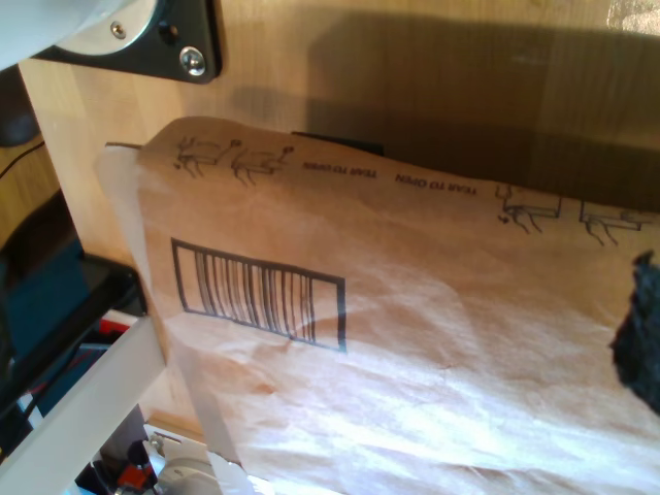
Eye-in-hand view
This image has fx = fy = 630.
the depth at the tabletop at x=433, y=92?
1. 11 in
2. 23 in
Answer:
1. 11 in
distance from camera to the paper at x=411, y=350?
1. 4 in
2. 42 in
3. 9 in
4. 20 in
Answer:
3. 9 in
camera to the surface at x=487, y=41 distance pls
1. 5 in
2. 10 in
Answer:
2. 10 in
Is it the case that the surface at x=492, y=454 is closer to the camera than the surface at x=492, y=396?
1. No
2. Yes
Answer:
1. No
